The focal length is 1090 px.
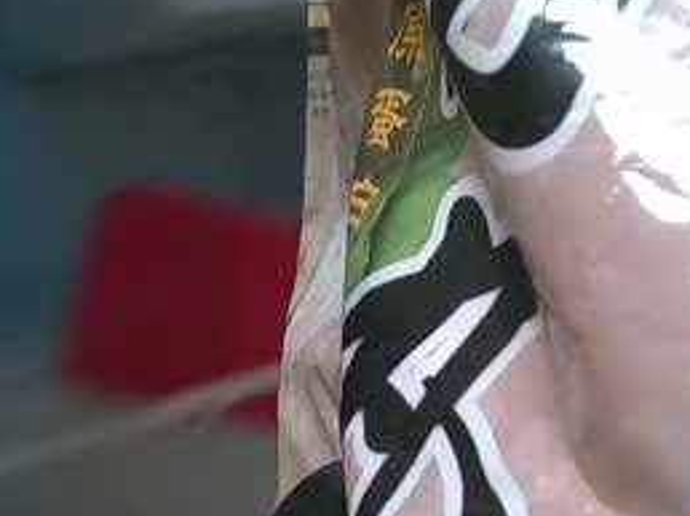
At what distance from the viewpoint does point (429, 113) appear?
7.6cm

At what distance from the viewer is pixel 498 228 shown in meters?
0.064

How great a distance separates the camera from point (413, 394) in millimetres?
64

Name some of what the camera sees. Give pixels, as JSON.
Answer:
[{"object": "glossy snack bag", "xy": [562, 308]}]

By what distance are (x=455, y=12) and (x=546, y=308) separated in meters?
0.018

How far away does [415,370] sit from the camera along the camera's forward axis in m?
0.065

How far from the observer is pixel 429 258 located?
6.7 centimetres

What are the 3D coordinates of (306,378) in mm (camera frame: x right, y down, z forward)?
(-4, 12, 109)

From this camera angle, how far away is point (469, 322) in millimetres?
63

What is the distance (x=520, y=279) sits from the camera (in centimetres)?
6.2

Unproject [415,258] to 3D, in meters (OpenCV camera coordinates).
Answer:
(0.004, 0.000, 0.068)

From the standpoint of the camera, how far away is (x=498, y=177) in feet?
0.202
